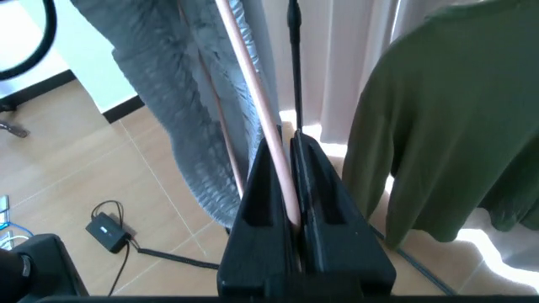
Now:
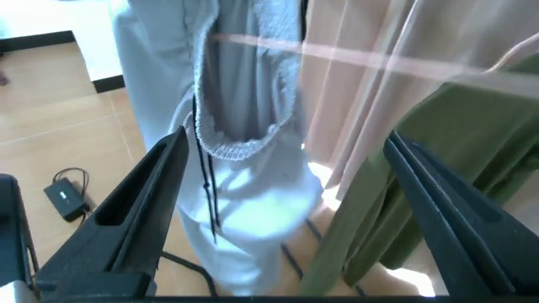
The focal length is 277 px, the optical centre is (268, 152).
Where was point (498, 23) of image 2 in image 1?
out of view
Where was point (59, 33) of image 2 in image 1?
[59, 74]
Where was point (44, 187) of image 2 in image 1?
[84, 225]
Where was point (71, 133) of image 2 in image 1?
[95, 168]
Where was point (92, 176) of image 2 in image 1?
[125, 205]
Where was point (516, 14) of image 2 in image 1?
out of view
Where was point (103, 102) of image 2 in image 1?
[117, 131]
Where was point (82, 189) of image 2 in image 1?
[119, 220]
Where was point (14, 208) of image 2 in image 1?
[64, 265]
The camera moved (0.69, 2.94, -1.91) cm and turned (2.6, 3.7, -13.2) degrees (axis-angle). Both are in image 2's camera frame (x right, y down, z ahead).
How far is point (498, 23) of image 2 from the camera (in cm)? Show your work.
In image 1: out of view, so can't triangulate
Depth by eye ~ 55.3 cm
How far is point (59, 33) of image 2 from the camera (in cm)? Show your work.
In image 1: (59, 74)
Lens distortion: small
With the camera's turn undone = (59, 74) rotated by (-2.6, -3.7, 13.2) degrees = (57, 35)
Shift in x = 57 - 59 = -2 px, too small to triangulate
Depth by eye ~ 232.4 cm
